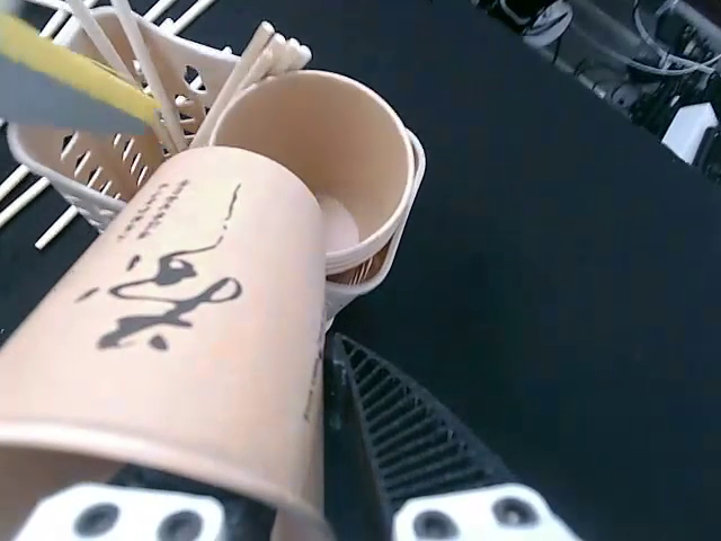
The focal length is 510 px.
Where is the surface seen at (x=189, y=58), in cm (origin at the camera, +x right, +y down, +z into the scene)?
(-7.0, -8.8, 21.8)

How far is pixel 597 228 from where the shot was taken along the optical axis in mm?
416

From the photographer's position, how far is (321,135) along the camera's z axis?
0.746 ft

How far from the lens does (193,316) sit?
101 millimetres

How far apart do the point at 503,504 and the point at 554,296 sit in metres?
0.340

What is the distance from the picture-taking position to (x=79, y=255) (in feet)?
1.078

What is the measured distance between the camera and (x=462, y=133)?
0.412m

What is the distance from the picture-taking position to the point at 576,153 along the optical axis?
429mm

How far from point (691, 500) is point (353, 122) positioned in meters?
0.380

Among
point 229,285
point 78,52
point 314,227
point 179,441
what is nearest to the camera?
point 179,441

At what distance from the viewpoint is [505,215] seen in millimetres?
402

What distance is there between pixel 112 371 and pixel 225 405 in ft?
0.064

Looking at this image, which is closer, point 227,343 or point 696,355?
point 227,343

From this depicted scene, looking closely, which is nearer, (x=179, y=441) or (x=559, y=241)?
(x=179, y=441)

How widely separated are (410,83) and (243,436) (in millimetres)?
375

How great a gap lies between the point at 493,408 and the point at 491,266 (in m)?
0.104

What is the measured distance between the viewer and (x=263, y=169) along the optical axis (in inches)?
6.09

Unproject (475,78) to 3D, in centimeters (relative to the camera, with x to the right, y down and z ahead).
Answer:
(10.1, -15.5, 42.7)

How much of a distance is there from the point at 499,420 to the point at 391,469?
29.6cm

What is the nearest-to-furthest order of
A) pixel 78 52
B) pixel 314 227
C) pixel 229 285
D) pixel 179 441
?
1. pixel 179 441
2. pixel 229 285
3. pixel 314 227
4. pixel 78 52

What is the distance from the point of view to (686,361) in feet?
1.324

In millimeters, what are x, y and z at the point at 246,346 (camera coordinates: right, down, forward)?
(-22, 16, 102)

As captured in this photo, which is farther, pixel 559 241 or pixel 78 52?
pixel 559 241
